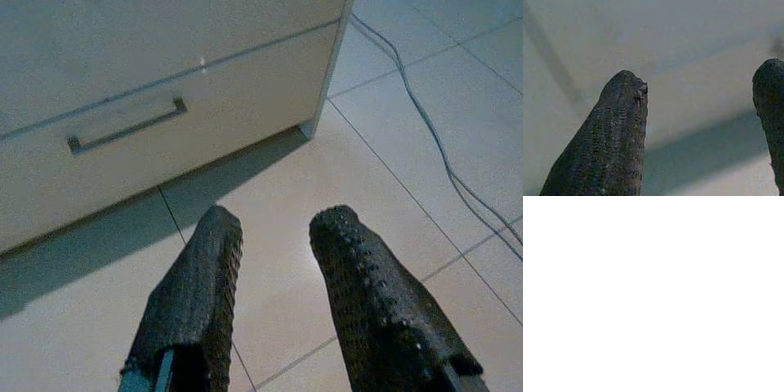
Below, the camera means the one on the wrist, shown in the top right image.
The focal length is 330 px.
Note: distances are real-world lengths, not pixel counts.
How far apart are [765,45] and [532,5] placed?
1.057 ft

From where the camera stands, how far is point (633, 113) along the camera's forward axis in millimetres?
82

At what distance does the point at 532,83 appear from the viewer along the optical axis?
0.364 meters

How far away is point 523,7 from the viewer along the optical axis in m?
0.279

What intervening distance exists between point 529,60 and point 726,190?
1.574 feet

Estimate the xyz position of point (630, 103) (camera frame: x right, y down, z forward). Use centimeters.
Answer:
(-0.6, 0.1, 8.3)

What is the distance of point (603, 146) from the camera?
0.226 feet

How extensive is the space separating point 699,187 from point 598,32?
445mm

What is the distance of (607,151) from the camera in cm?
6.8

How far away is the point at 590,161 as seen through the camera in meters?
0.066

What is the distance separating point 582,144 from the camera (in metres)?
0.070

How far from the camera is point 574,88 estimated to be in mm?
394

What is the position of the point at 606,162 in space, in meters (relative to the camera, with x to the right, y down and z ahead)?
(-0.009, 0.012, 0.066)

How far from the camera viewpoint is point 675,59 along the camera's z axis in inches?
16.24

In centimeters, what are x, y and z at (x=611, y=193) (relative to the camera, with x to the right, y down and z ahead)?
(-0.8, 1.8, 6.4)

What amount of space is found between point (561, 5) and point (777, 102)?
0.819 feet
